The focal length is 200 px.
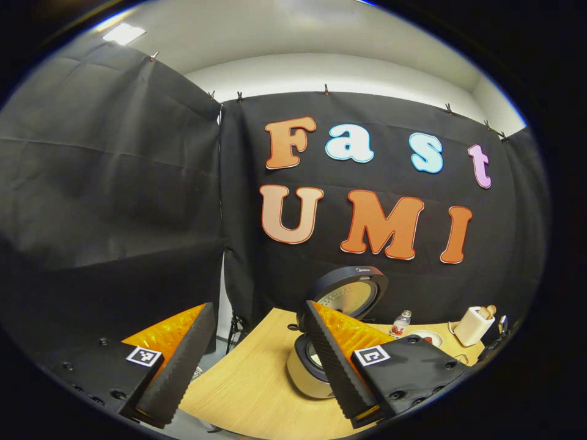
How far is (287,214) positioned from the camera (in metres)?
0.94

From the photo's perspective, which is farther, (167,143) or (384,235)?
(384,235)

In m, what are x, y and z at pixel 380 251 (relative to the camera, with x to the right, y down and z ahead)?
(0.401, 0.158, 0.824)

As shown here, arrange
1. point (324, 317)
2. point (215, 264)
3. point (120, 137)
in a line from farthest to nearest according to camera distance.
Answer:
point (215, 264) → point (120, 137) → point (324, 317)

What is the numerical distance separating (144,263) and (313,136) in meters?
0.98

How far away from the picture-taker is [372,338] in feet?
0.29

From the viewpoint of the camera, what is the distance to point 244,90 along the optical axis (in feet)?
3.24

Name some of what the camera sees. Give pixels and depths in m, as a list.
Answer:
- open cooker (307, 366): 0.336 m

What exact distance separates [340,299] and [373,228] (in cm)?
47.6

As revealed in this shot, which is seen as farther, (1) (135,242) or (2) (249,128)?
(2) (249,128)

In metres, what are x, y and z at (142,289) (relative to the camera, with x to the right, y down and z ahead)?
(-0.521, 0.290, 0.498)

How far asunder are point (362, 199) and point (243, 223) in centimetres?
62.2

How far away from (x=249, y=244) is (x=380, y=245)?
672mm

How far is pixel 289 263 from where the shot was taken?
964mm

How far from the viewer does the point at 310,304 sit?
14.6 cm

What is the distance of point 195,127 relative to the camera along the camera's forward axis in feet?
2.57

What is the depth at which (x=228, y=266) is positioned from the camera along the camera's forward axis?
1.03 metres

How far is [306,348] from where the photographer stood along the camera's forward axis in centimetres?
40.5
